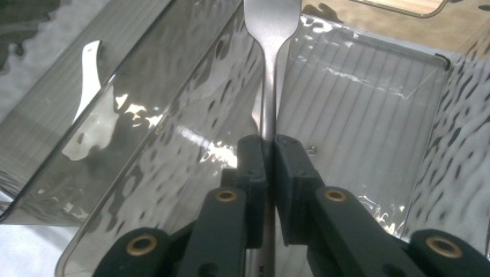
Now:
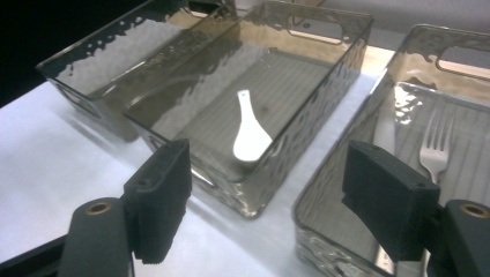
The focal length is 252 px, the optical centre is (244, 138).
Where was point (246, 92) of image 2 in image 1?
[94, 47]
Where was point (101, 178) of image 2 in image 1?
out of view
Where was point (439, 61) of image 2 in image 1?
out of view
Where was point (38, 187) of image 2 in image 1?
out of view
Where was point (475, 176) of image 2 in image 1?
[357, 137]
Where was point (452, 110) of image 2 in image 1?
[348, 49]
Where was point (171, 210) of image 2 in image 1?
on the gripper
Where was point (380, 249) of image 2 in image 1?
hidden
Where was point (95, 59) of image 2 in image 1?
out of view
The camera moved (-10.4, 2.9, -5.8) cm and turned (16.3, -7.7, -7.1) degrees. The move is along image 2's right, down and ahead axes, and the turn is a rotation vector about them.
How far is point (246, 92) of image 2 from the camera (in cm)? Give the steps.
Same point in image 1: (94, 47)
Lens distortion: small
Corrected for the turn = (94, 47) rotated by (-16.3, 7.7, 7.1) degrees = (151, 112)
Parallax in x = 151 - 246 = -95 px
Pixels from centre = 151 - 244 = -93 px
Depth = (focal length * move right - pixels from centre * move ahead) / parallax = (252 * (-10.4) - (-93) * (-5.8)) / (-95) = (-2620.8 - 539.4) / (-95) = -3160.2 / (-95) = 33.3 cm
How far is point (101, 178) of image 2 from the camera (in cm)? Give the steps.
Same point in image 1: out of view, so can't triangulate
Estimated depth: about 29.5 cm
